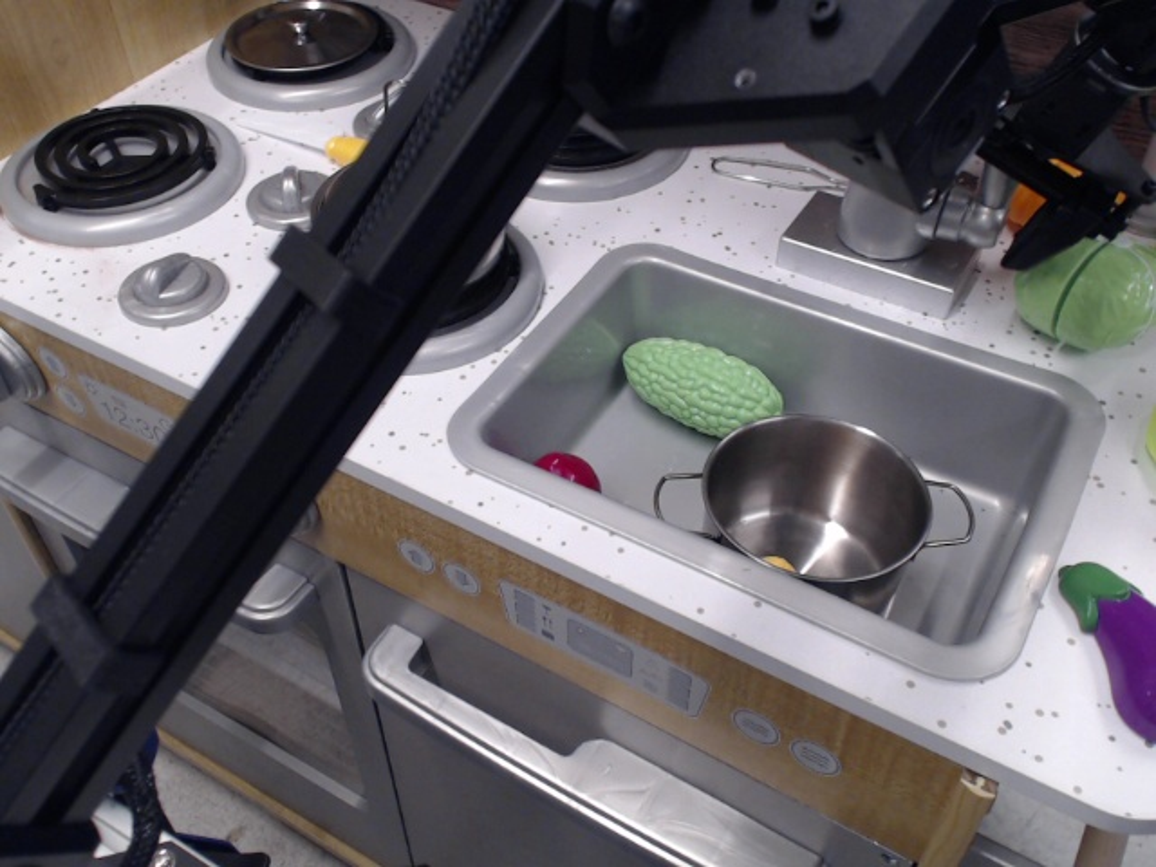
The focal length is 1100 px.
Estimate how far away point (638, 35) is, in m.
0.185
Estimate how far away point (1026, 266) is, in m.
0.499
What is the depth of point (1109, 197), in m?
0.463
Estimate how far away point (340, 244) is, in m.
0.183
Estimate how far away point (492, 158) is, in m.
0.182
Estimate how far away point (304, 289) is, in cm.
18.4
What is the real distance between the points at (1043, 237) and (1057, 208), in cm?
1.6
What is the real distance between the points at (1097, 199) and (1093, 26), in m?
0.079
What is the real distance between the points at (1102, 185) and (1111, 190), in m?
0.004
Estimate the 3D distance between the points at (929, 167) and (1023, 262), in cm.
32.7
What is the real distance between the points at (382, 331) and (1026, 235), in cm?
41.0
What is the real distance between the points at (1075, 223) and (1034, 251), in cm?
2.5
